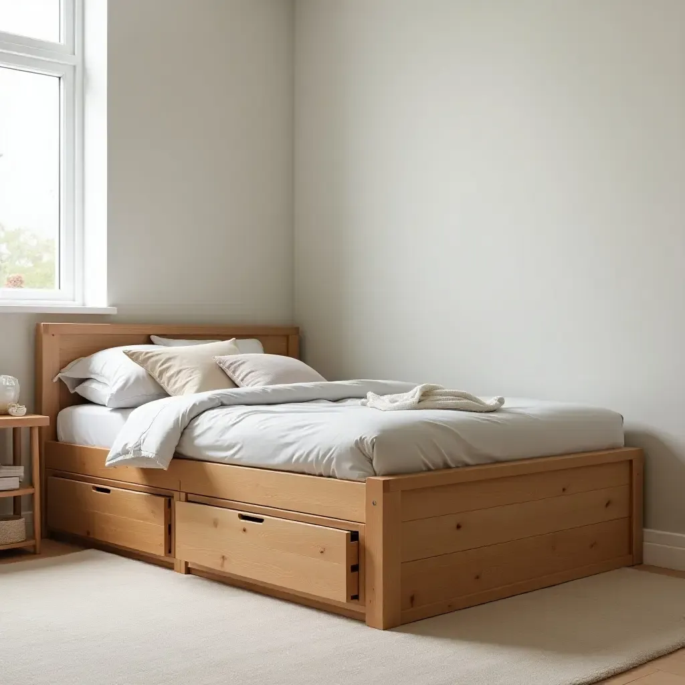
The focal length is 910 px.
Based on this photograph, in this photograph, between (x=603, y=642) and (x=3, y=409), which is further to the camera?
(x=3, y=409)

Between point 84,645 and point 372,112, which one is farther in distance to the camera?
point 372,112

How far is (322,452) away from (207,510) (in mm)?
605

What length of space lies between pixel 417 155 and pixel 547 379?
1.27 meters

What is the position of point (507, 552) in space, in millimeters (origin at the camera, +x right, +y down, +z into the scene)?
(523, 667, 2893)

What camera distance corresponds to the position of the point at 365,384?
358 centimetres

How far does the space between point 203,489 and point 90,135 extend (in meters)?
2.00

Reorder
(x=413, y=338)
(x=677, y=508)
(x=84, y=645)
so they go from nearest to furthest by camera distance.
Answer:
(x=84, y=645)
(x=677, y=508)
(x=413, y=338)

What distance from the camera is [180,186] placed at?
14.6 ft

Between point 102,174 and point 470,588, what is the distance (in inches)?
100

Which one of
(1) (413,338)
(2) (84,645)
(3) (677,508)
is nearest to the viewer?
(2) (84,645)

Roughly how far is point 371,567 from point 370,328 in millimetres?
2131

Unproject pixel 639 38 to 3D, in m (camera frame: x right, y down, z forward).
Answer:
(1.12, -1.15, 3.45)

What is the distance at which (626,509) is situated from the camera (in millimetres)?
3391

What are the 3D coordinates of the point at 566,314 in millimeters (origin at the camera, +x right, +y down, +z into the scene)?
(905, -115, 3689)

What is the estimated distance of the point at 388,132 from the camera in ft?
14.5

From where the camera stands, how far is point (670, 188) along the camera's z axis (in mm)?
3355

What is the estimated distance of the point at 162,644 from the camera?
94.7 inches

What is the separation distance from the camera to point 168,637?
2.46 meters

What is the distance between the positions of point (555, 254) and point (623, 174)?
0.42m

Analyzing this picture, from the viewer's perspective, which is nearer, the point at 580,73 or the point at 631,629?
the point at 631,629

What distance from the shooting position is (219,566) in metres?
2.98

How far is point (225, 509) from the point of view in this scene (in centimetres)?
297
